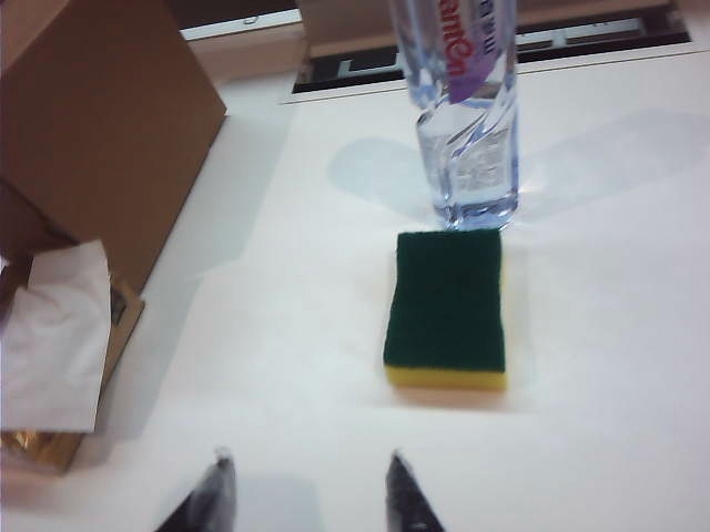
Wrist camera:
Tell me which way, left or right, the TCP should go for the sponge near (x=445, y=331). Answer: right
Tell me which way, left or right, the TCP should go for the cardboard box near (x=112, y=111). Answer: left
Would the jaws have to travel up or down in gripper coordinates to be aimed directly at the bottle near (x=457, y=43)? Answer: up
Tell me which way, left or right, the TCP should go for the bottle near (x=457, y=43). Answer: right
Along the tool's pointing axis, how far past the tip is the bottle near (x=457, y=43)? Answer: 20.1 cm
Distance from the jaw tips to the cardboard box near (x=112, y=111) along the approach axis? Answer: 32.3 cm
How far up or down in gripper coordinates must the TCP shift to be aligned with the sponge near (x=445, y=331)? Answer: 10.6 cm down
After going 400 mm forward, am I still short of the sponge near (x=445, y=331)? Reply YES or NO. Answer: NO
